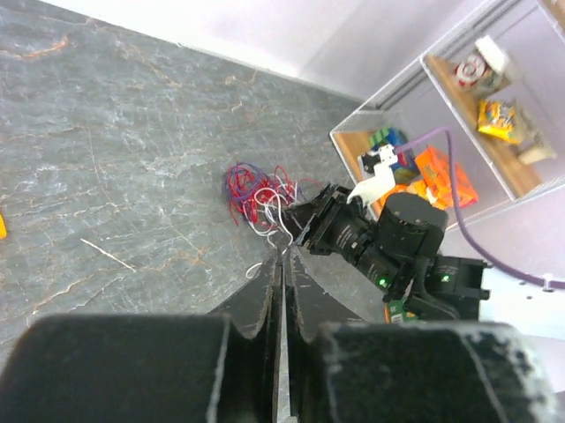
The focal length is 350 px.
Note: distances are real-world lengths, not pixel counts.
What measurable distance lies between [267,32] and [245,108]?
170 mm

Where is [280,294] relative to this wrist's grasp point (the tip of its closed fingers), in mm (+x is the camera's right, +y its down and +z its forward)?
(0, 4, -52)

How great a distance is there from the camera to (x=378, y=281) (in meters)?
0.405

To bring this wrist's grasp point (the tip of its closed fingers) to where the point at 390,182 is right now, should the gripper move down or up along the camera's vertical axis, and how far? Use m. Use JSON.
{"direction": "up", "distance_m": 0.057}

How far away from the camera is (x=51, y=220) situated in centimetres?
37.7

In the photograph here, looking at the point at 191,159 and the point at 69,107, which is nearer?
the point at 69,107

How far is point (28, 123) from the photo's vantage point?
1.334ft

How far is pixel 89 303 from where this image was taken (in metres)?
0.364

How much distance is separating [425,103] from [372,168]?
577 millimetres

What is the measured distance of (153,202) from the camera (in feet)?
1.493

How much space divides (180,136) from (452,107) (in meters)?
0.452

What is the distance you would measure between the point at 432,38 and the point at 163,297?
828mm

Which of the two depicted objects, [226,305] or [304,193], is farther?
[304,193]

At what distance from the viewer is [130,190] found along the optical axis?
444 millimetres

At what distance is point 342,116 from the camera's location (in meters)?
0.837

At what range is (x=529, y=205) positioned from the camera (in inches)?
28.53

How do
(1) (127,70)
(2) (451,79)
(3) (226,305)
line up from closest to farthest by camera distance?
1. (3) (226,305)
2. (1) (127,70)
3. (2) (451,79)

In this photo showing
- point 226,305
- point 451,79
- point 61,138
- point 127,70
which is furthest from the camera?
point 451,79

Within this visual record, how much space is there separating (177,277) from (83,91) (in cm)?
28.6

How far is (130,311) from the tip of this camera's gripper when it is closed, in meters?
0.306

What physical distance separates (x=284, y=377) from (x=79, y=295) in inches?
13.39

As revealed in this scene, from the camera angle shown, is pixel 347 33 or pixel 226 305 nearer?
pixel 226 305

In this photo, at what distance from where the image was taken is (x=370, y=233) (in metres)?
0.424

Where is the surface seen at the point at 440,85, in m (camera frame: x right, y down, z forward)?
(0.263, -0.219, 0.591)

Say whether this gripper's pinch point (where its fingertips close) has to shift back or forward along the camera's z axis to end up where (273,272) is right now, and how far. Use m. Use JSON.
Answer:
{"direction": "back", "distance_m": 0.036}

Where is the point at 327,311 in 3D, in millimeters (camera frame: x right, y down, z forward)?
(9, 24, 82)

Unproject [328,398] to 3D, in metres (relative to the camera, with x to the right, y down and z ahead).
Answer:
(0.004, 0.017, 0.032)
